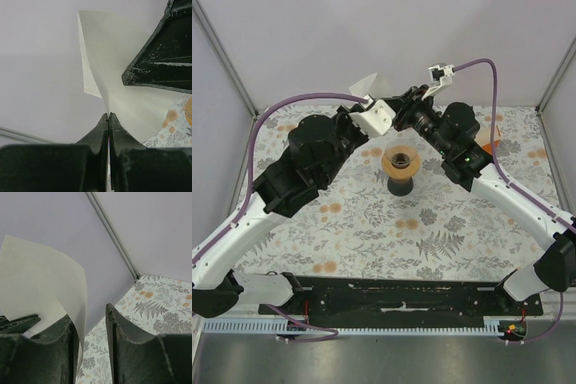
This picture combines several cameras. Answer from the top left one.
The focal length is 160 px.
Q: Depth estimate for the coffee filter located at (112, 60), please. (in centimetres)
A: Around 17.2 cm.
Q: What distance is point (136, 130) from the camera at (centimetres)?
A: Estimated at 17.7 cm.
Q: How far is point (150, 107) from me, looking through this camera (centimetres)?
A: Looks like 17.7 cm.
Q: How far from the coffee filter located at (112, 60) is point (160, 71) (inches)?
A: ~2.2 in
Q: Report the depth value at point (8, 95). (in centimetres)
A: I'd say 61.6 cm.
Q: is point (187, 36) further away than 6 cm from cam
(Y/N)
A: Y
